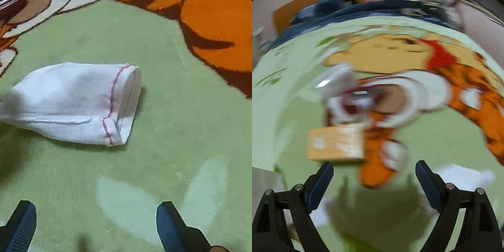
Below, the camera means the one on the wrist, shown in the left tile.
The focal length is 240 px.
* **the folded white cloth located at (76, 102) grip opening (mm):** 69
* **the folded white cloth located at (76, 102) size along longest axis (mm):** 119
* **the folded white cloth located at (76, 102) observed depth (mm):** 195
